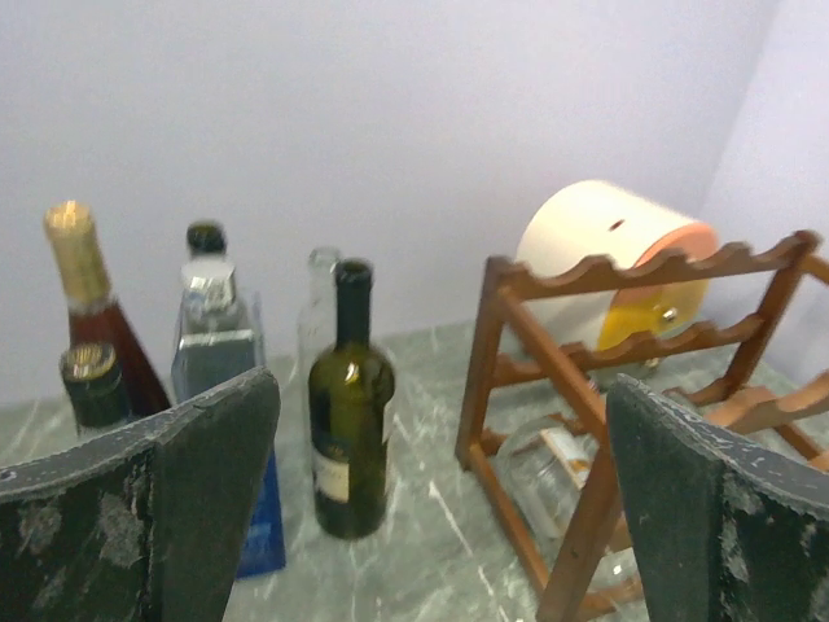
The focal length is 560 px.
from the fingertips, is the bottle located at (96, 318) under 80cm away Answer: yes
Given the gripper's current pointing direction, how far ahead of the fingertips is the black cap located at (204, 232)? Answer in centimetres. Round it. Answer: about 24cm
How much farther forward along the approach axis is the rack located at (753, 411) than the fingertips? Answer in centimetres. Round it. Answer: about 12cm
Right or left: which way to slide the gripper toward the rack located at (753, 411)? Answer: right
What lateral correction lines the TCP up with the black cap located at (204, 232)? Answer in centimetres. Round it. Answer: left by 20cm
